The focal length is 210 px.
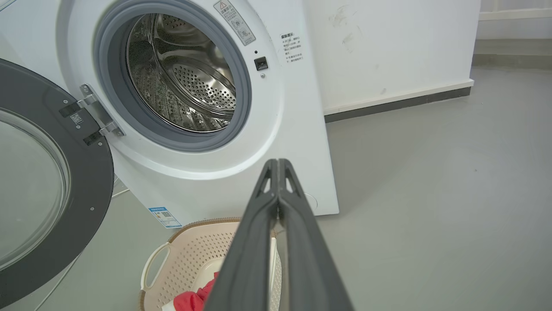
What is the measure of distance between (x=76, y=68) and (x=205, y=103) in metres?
0.442

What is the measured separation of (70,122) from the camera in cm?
44.6

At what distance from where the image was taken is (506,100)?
847 millimetres

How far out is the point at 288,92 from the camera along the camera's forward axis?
0.417m

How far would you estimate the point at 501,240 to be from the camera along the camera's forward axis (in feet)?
1.552

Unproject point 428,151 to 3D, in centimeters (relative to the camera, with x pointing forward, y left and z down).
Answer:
(76.3, -56.4, -1.0)

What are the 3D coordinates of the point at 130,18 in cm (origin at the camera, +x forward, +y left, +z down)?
(38.8, 26.8, -25.3)

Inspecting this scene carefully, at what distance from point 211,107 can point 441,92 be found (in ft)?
3.341

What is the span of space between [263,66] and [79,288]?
3.144 feet

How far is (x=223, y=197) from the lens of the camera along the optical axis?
624 millimetres

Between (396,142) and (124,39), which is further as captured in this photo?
(396,142)

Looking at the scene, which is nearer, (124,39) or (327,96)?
(124,39)

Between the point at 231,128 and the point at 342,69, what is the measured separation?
67.6 cm

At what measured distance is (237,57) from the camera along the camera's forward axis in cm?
40.6

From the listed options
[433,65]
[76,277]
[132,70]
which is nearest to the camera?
[132,70]

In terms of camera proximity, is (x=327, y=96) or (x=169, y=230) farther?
(x=327, y=96)

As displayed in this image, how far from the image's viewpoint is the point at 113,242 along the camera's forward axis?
85.1 centimetres

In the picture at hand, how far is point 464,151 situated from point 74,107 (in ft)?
3.697

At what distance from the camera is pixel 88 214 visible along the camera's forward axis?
0.479 m

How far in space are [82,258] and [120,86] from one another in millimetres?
773

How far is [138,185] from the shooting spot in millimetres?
636

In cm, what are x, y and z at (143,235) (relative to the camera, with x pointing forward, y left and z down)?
(83.1, 51.5, 32.0)

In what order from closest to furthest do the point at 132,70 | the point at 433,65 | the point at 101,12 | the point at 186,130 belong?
the point at 101,12, the point at 132,70, the point at 186,130, the point at 433,65
